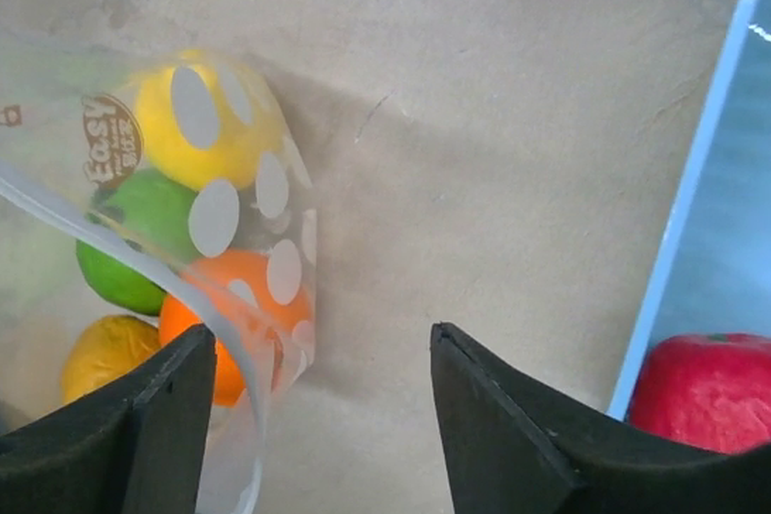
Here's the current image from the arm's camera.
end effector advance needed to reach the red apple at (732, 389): 27 mm.
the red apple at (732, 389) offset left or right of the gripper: 146 mm to the right.
